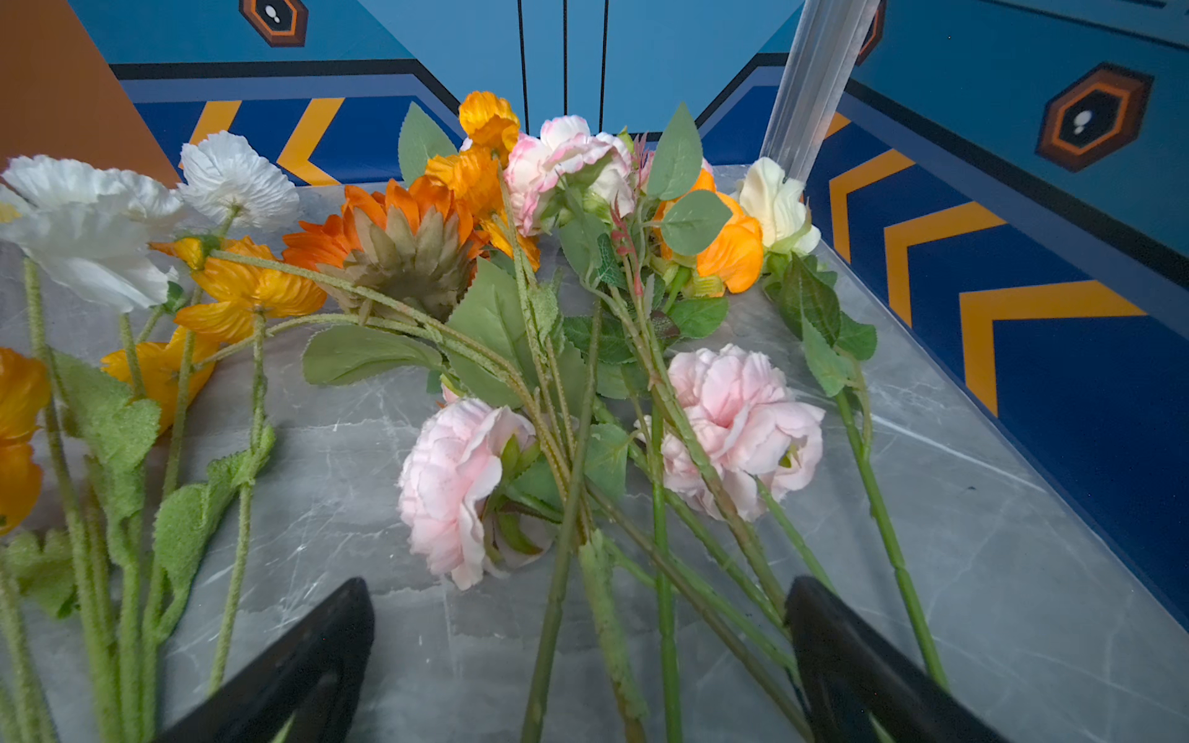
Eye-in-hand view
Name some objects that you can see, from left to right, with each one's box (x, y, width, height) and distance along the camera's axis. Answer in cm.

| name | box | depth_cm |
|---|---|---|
| yellow artificial flower | [102, 328, 117, 105] | 20.0 |
| yellow artificial flower | [149, 237, 53, 34] | 18.8 |
| yellow artificial flower | [175, 237, 151, 106] | 20.1 |
| white artificial flower | [179, 132, 119, 98] | 24.8 |
| orange artificial sunflower | [284, 176, 202, 144] | 20.4 |
| pink artificial flower | [399, 398, 135, 191] | 13.9 |
| yellow artificial flower | [425, 148, 78, 72] | 22.0 |
| yellow artificial flower | [459, 91, 61, 76] | 21.9 |
| yellow artificial flower | [481, 209, 60, 63] | 23.4 |
| pink artificial flower | [505, 116, 130, 120] | 21.6 |
| orange artificial sunflower | [655, 168, 109, 128] | 25.2 |
| pink artificial flower | [662, 345, 162, 176] | 16.7 |
| white artificial flower | [732, 157, 89, 99] | 26.8 |
| clear plastic tube | [761, 0, 118, 181] | 36.5 |

